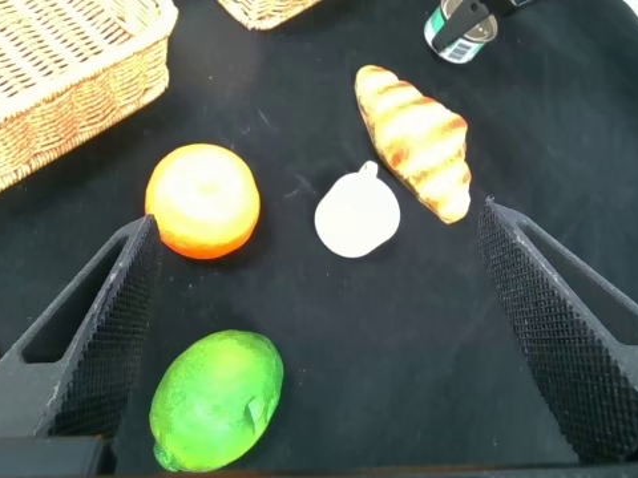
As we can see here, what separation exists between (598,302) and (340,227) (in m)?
0.221

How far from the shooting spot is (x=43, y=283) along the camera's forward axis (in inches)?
9.88

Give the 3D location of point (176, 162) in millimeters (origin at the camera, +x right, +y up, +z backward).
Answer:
(-88, 47, -257)

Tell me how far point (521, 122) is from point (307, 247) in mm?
294

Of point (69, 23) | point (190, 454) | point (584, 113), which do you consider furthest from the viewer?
point (584, 113)

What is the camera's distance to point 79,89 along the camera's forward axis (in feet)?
0.817

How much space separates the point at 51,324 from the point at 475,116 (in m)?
0.450

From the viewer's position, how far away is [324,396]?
0.939ft

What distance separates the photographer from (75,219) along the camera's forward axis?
0.888 feet

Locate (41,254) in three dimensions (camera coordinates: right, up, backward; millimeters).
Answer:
(-175, -10, -256)

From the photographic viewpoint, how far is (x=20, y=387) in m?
0.066

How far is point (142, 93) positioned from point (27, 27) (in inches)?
3.83

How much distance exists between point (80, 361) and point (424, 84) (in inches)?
17.29

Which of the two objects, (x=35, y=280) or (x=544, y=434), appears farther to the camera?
(x=544, y=434)

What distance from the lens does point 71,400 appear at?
0.068 m

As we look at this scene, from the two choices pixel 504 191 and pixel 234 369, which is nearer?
pixel 234 369

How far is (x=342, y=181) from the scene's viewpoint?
31.4 centimetres

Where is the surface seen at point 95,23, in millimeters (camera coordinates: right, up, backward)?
(-174, 168, -317)

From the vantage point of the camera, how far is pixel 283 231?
1.053 ft

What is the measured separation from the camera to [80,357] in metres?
0.071

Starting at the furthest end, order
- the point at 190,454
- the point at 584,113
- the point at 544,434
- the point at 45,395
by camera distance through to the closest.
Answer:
1. the point at 584,113
2. the point at 544,434
3. the point at 190,454
4. the point at 45,395

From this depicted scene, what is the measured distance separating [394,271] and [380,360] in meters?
0.071
